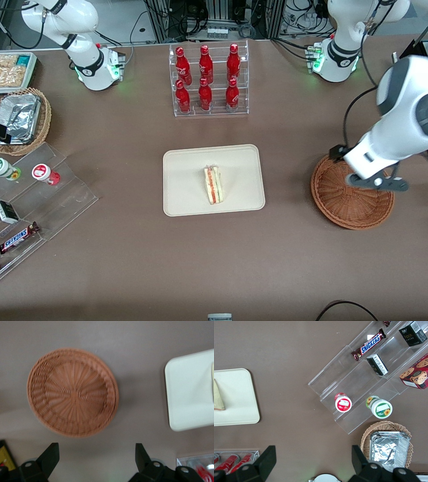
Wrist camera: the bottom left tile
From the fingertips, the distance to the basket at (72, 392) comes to 319 mm.
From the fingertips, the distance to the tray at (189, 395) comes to 429 mm.
